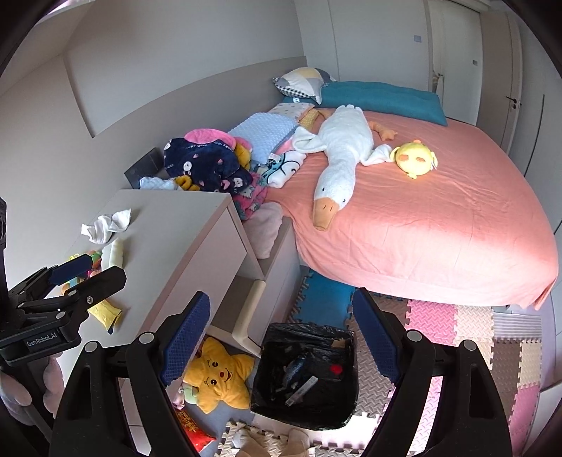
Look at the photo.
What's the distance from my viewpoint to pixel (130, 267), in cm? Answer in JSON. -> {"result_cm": 32.1}
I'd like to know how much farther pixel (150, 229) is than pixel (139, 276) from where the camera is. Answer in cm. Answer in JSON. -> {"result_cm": 7.8}
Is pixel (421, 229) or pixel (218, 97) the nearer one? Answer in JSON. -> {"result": "pixel (421, 229)"}
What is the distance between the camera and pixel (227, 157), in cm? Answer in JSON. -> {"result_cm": 61.5}
